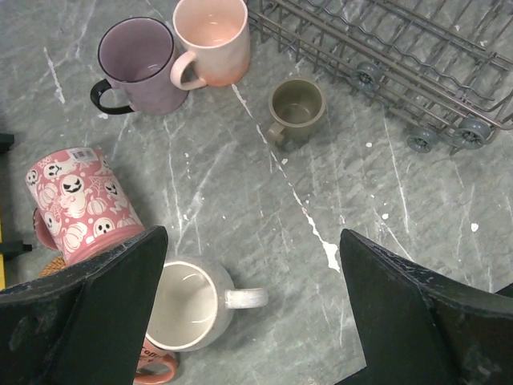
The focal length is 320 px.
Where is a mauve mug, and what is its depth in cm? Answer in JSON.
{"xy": [138, 52], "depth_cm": 40.5}
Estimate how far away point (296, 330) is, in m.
0.357
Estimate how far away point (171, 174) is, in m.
0.410
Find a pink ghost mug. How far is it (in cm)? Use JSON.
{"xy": [84, 216], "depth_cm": 31.3}
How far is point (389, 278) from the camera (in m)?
0.099
